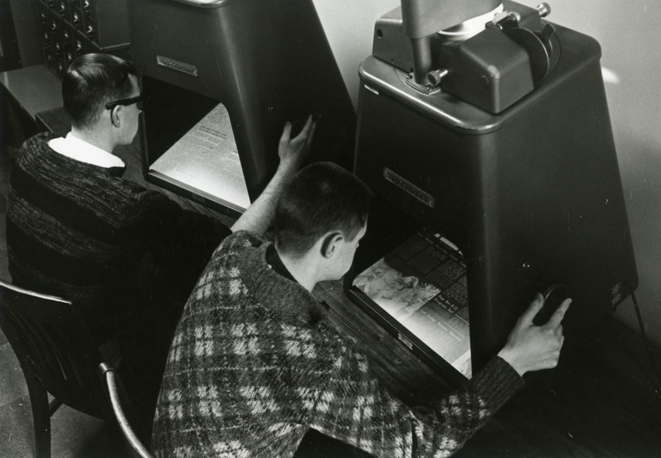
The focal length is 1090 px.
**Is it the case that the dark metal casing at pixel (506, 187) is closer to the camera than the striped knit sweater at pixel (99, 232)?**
Yes.

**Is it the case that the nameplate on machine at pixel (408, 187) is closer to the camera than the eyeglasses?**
Yes.

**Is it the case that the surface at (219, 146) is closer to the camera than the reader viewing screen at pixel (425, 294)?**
No.

